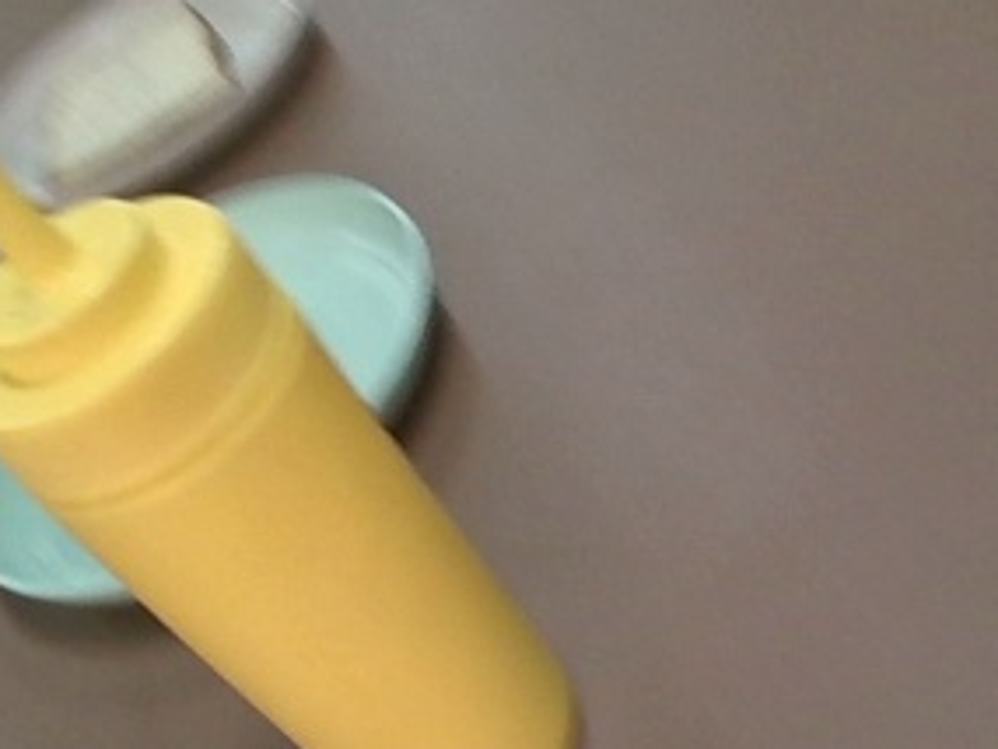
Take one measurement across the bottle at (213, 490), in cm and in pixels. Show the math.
Actual size ≈ 5.6 cm
Opposite edges: (125, 579), (333, 371)
Apparent size = √((333 − 125)² + (579 − 371)²) = 294 px
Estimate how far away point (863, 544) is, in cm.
35.2
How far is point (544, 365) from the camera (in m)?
0.448
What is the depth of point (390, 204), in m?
0.504
